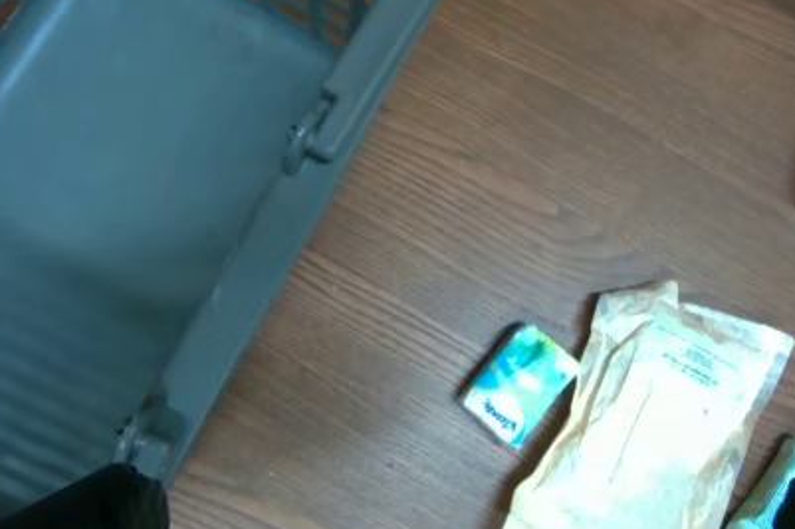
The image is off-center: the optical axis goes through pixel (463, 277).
Hey, could you tell me where the small teal packet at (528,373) sits relative to the gripper camera? Give me x, y, z in metres, with the axes defined as x right, y down, z forward. -> (0.045, 0.065, 0.440)
camera frame is x right, y down, z forward. where is the beige pouch, in metres? -> (0.108, 0.153, 0.436)
